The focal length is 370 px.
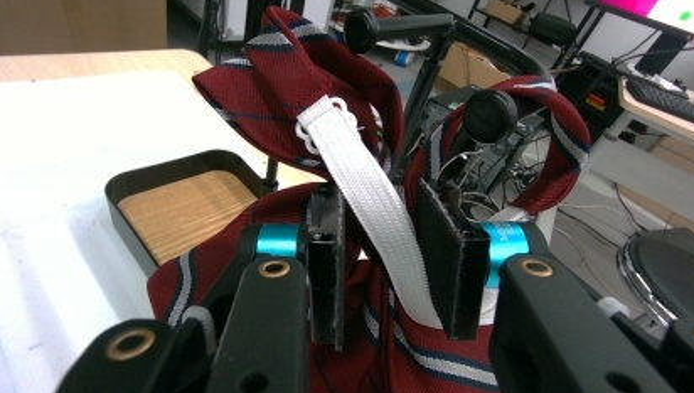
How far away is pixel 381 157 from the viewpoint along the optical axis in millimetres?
115

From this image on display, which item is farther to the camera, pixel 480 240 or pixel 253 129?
pixel 253 129

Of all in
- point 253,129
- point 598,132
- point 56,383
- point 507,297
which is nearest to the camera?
point 507,297

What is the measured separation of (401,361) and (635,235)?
3.559 ft

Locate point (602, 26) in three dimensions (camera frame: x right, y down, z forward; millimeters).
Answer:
(1684, -1124, 2414)

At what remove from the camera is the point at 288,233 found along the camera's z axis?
0.262ft

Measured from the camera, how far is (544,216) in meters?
1.517

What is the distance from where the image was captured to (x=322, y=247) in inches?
3.14

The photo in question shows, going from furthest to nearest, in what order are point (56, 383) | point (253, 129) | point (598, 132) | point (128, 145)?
1. point (598, 132)
2. point (128, 145)
3. point (56, 383)
4. point (253, 129)

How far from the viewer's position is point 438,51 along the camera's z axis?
14.5 centimetres

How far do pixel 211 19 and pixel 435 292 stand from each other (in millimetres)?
1205

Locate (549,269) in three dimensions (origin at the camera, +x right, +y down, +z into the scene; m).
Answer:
(0.038, 0.014, 0.068)

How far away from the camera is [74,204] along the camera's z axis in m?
0.256

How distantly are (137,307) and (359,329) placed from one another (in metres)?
0.169

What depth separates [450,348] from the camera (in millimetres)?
97

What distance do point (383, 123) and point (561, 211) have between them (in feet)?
6.435

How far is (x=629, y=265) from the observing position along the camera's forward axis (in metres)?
0.820

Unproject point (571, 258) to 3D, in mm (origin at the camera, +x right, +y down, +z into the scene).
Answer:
(929, 258, 1513)

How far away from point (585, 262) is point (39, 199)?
1.770 m

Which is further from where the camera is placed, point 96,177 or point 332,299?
point 96,177

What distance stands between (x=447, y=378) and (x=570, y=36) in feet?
9.299

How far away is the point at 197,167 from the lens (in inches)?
11.53
